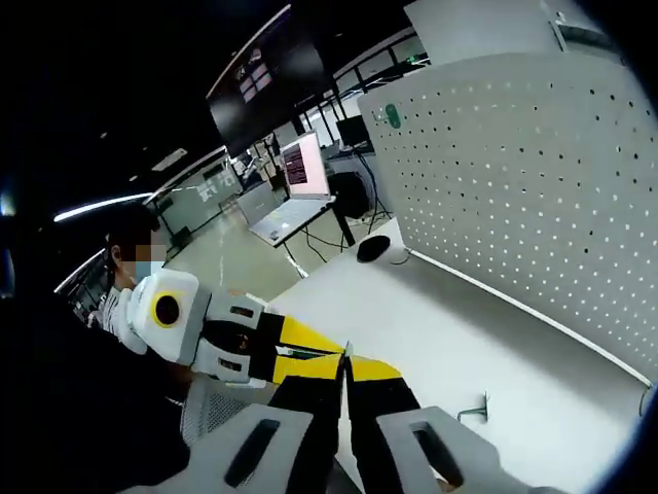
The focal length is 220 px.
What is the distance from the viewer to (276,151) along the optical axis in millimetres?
3993

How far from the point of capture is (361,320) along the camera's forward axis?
1.323 feet

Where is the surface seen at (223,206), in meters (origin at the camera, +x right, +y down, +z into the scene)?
(-2.960, -1.162, 4.894)

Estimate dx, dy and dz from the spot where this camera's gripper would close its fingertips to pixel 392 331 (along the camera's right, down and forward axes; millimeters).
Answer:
(80, 84, 226)

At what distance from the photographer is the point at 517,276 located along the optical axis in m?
0.252

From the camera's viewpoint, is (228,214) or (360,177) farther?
(228,214)

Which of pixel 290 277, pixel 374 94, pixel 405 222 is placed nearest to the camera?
pixel 374 94

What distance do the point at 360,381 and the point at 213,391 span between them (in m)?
0.263

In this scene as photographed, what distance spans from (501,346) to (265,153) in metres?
4.666

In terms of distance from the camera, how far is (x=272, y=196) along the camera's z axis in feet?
13.221

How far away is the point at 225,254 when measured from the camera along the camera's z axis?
11.940ft

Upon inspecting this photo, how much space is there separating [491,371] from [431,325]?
0.446 ft

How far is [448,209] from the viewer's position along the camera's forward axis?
1.065 ft

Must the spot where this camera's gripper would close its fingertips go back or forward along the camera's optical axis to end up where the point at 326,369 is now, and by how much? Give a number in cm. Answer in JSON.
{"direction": "back", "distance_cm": 4.3}

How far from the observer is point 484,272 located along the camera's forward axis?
1.046 ft

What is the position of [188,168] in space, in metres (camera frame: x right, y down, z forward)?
(-4.017, -2.225, 4.438)

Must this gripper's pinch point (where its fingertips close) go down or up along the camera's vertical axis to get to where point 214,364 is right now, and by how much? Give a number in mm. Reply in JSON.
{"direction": "down", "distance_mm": 35}

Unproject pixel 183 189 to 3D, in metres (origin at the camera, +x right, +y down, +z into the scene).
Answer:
(-4.006, -1.592, 4.353)

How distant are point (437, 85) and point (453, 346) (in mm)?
373

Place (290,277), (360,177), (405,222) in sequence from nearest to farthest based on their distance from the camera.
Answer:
1. (405,222)
2. (290,277)
3. (360,177)

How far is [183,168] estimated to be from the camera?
14.345 ft

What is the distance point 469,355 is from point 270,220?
79.5 centimetres

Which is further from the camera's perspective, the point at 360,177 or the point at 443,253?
the point at 360,177

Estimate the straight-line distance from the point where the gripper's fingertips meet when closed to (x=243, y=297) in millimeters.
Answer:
99

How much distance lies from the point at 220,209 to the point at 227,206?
22.1 cm

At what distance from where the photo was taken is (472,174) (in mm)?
246
